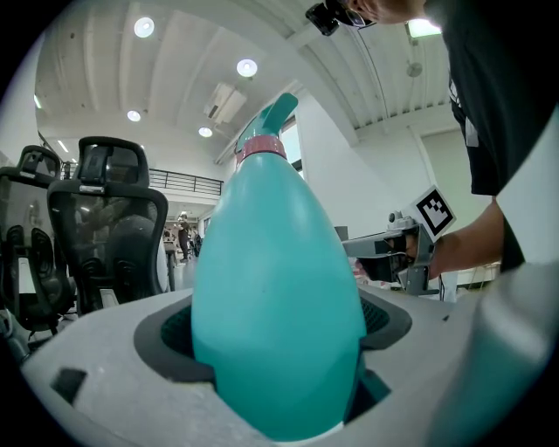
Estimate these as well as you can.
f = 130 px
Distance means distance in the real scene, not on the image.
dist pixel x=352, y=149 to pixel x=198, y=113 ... 544 centimetres
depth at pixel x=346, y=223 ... 228 centimetres
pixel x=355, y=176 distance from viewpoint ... 215 centimetres
